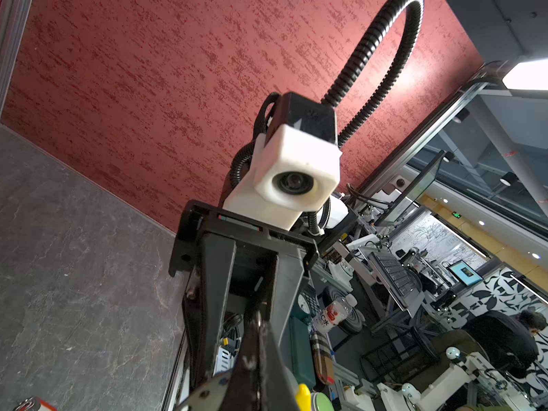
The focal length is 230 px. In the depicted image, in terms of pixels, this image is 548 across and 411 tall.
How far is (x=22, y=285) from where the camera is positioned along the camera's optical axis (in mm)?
380

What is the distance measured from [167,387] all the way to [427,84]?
947 millimetres

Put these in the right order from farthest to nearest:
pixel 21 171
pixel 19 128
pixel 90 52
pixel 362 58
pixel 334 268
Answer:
1. pixel 334 268
2. pixel 19 128
3. pixel 90 52
4. pixel 21 171
5. pixel 362 58

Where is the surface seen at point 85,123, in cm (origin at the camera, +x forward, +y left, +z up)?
(63.9, 55.7, 22.6)

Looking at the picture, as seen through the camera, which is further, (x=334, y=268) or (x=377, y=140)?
(x=334, y=268)

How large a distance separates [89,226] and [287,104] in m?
0.650

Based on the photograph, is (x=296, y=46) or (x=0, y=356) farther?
(x=296, y=46)

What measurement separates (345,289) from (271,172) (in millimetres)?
1461

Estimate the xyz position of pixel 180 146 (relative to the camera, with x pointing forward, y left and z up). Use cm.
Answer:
(69.3, 29.0, 17.0)

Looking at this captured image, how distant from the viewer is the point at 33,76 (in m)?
0.579

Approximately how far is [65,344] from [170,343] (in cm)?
19.0

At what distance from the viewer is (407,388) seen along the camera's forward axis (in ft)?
2.870

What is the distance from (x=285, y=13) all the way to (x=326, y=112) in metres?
0.613

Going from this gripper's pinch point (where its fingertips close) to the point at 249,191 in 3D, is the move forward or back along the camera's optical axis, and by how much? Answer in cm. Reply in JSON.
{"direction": "forward", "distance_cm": 4.9}

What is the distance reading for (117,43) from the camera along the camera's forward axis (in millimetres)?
568

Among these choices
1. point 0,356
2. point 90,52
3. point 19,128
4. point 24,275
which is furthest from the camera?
point 19,128

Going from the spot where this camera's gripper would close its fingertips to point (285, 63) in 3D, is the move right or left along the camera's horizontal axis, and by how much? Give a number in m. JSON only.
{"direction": "right", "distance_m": 0.035}

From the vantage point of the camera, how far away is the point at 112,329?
0.434 metres

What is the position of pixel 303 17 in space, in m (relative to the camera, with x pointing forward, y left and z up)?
(0.586, -0.073, 0.443)

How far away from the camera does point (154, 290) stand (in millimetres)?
553

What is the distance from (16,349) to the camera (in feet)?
1.068

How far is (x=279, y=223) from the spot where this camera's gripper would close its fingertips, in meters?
0.082

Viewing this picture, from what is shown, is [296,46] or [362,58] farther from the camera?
[296,46]

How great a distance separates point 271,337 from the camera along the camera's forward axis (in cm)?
8.3

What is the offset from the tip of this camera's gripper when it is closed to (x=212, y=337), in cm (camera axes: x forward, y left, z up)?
(1.4, 2.2, -0.8)

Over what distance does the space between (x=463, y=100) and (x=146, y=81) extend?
0.880 metres

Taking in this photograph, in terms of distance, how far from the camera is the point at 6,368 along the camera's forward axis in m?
0.308
